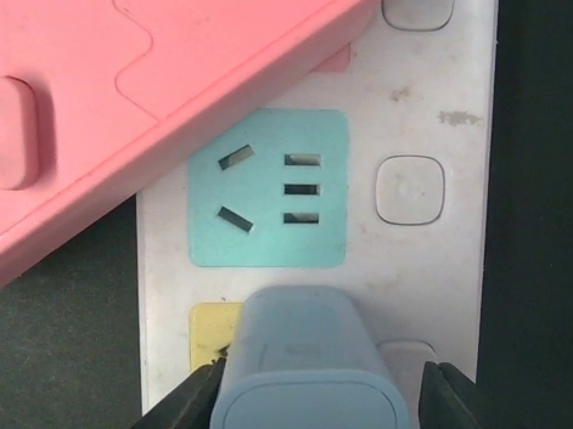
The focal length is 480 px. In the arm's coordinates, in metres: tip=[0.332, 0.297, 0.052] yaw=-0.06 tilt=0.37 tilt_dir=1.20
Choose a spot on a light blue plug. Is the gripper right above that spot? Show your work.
Light blue plug: at (295, 340)
Going straight down, the gripper lands at: (327, 387)
Gap right in the picture ≈ -0.008 m
Gap up in the picture ≈ 0.016 m
Picture right, in the arm's axes = (cos(yaw), sin(yaw)) = (cos(-0.06), sin(-0.06)) = (0.998, -0.060)
Picture up, in the arm's axes = (-sin(yaw), cos(yaw)) = (0.060, 0.998)
Move = gap right × picture right + gap up × picture up = -0.008 × (0.998, -0.060) + 0.016 × (0.060, 0.998) = (-0.007, 0.016) m
New position = tip + move = (0.332, 0.297) + (-0.007, 0.016) = (0.325, 0.313) m
Distance to move = √((-0.007)² + 0.016²) = 0.017 m
Lined up (within 0.02 m)? 0.017 < 0.02, so yes
